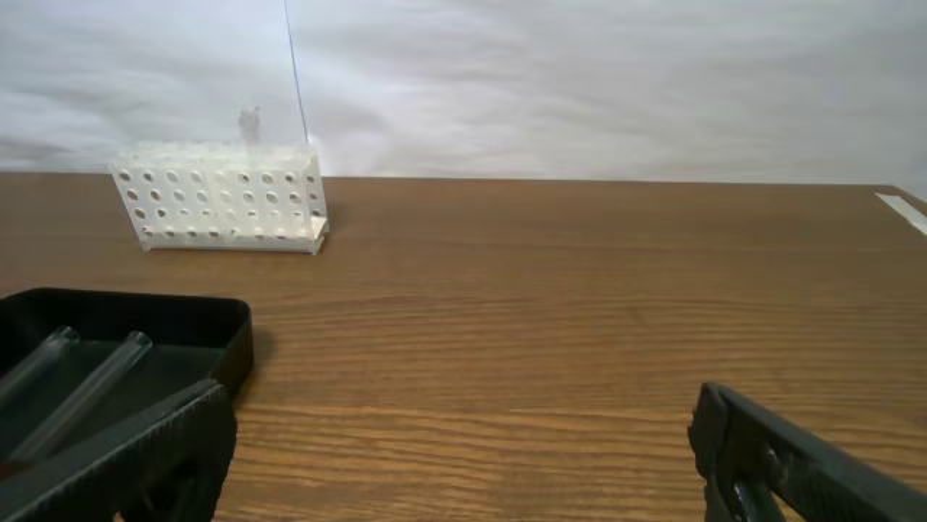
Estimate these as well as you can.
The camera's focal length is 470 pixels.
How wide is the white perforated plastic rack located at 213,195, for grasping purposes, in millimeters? 102 millimeters
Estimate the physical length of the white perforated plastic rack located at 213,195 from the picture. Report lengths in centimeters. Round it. 19 centimeters
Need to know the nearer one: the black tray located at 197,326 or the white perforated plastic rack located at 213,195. the black tray
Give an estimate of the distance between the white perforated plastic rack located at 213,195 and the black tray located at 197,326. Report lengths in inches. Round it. 6 inches
